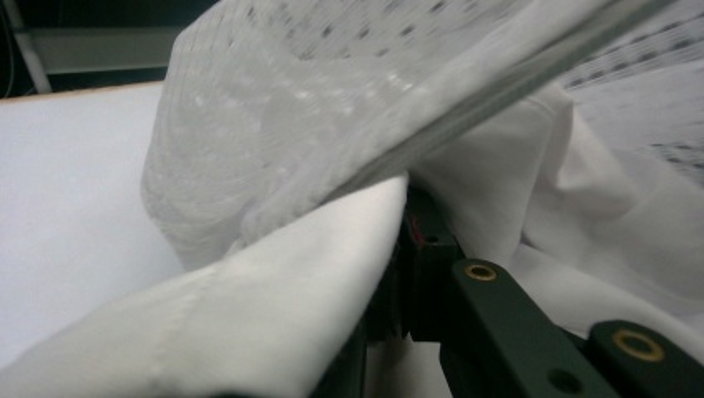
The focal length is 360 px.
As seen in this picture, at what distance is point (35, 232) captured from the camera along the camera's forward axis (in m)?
0.178

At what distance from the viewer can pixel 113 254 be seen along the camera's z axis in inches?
6.84

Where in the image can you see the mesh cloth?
(332,116)

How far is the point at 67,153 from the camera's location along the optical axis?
0.231 m

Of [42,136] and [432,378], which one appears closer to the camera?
[432,378]

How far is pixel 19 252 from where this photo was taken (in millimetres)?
168

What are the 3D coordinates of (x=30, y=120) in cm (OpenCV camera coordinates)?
(-23.0, -5.7, 25.6)

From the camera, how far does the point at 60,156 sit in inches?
8.97

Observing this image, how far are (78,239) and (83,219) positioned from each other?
1.5 cm

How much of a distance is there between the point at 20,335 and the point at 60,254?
0.042 meters

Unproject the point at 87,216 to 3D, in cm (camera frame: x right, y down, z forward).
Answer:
(-14.2, 0.9, 19.1)

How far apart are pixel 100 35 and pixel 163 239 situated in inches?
57.87

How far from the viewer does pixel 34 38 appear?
1.164 metres

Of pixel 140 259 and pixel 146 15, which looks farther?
pixel 146 15

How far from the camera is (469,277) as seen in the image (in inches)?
2.82

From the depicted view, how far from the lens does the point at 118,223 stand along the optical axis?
0.191 m

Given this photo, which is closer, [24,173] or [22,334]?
[22,334]
